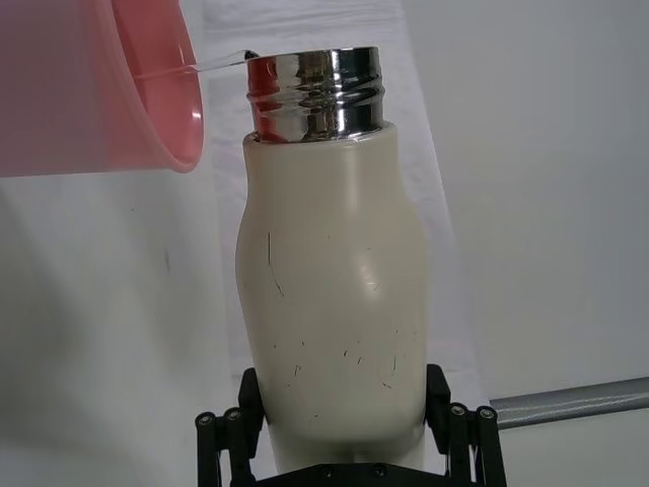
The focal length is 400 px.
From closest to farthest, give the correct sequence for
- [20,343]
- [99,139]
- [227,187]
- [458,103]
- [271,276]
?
[99,139] → [271,276] → [20,343] → [227,187] → [458,103]

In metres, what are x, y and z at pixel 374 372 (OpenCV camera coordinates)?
(0.016, 0.042, 0.138)

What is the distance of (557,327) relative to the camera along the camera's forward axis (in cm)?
68.6

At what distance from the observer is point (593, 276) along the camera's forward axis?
26.81 inches

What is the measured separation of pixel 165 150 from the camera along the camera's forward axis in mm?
102

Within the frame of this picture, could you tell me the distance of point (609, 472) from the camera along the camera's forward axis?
26.61 inches

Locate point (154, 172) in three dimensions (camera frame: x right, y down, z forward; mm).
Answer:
(-136, -60, 311)

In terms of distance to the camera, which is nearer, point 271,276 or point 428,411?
point 271,276

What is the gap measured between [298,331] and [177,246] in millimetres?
244

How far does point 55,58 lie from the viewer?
0.08 m

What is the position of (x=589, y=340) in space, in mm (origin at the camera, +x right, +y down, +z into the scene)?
(455, 157, 687)

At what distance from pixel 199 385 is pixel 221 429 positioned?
0.707 ft

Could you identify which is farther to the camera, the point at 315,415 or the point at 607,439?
the point at 607,439

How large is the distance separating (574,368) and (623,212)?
0.28 meters

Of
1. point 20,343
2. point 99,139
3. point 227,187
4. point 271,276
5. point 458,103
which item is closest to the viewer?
point 99,139

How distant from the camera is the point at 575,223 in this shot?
0.67 meters

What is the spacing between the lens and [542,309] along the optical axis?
26.98 inches

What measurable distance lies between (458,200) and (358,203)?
592mm

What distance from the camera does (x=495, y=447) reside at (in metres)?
0.14

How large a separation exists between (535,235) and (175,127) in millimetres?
674

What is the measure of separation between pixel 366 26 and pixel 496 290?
482 millimetres

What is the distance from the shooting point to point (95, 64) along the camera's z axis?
0.08 metres

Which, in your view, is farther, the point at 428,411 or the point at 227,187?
the point at 227,187
